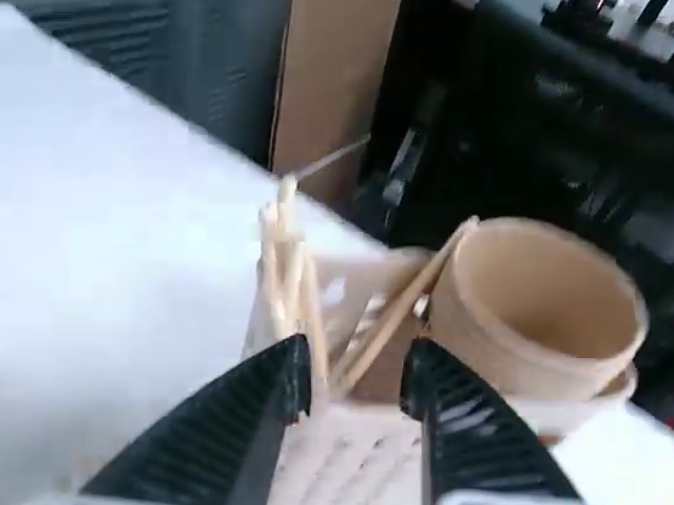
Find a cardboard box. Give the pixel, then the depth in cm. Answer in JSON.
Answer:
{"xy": [337, 79], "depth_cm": 124.7}

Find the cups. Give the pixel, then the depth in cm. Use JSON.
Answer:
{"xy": [538, 311], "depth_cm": 24.3}

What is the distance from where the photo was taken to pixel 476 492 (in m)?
0.082

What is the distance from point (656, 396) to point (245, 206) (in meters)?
0.614

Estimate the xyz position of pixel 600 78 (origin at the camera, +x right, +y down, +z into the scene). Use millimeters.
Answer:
(225, -149, 473)

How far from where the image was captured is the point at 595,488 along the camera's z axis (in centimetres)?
36.2

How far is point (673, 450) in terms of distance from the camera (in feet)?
1.325

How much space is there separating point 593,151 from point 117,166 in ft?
1.420

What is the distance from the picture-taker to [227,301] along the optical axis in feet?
1.269

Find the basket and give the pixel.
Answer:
(350, 478)

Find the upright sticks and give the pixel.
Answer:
(290, 272)

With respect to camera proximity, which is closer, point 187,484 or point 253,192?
point 187,484

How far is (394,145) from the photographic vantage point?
1.836m

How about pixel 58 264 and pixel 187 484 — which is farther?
pixel 58 264

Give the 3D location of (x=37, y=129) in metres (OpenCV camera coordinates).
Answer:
(-0.248, -0.102, 0.456)

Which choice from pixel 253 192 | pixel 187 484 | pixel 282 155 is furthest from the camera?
pixel 282 155

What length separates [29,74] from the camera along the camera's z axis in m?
0.511

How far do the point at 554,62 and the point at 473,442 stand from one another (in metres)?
0.477

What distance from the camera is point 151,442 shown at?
0.092 meters

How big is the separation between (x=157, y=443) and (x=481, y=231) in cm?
16.3

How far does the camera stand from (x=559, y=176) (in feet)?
1.887
